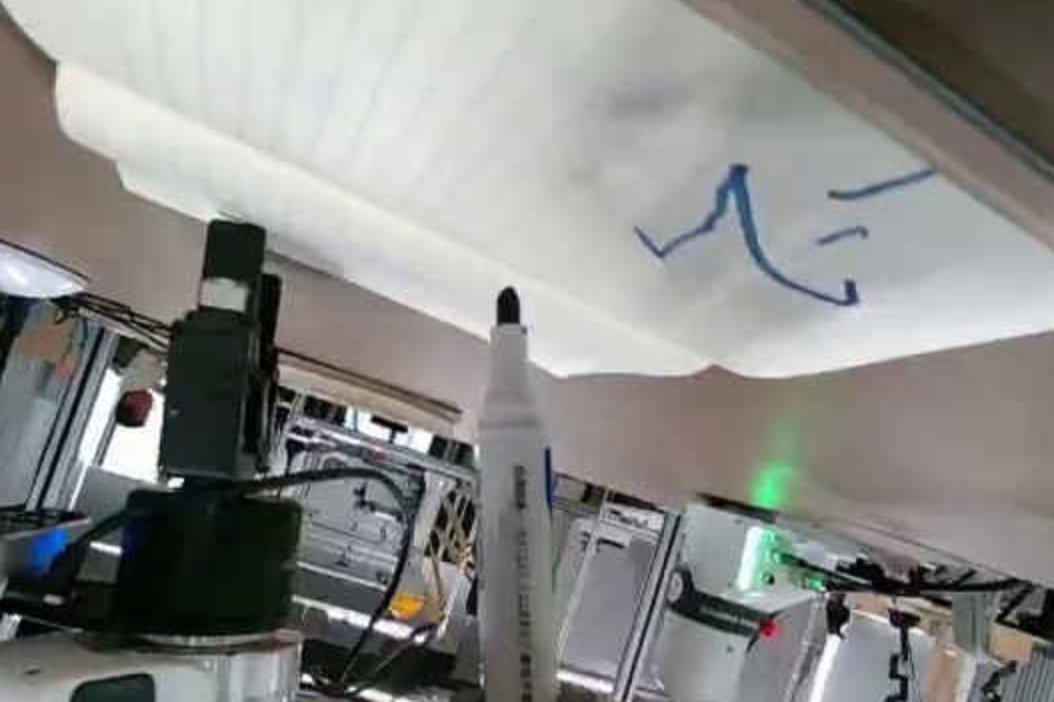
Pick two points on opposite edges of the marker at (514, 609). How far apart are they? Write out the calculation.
Physical size ≈ 1.3 cm
Opposite edges: (479, 609), (553, 609)
Size in the image = 553 - 479 = 74 px
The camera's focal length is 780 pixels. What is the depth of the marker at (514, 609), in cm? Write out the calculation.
Distance = focal length × physical size / size in the image = 780 × 1.3 / 74 = 13.7 cm
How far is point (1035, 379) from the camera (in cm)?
22.0
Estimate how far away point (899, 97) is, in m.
0.11
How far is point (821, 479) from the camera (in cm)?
53.8
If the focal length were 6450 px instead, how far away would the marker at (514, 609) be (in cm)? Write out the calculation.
Distance = focal length × physical size / size in the image = 6450 × 1.3 / 74 = 113.3 cm
